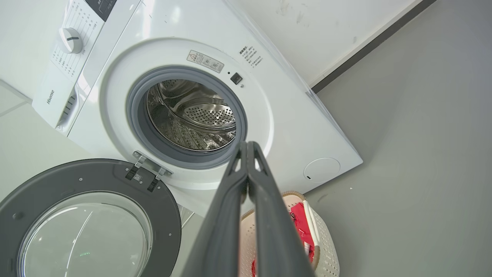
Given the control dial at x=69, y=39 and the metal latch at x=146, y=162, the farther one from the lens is the metal latch.
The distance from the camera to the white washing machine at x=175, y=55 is 16.8 in.
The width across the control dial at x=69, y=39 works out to 2.0 in.
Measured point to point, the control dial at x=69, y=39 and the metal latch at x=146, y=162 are 14.7 in apart.
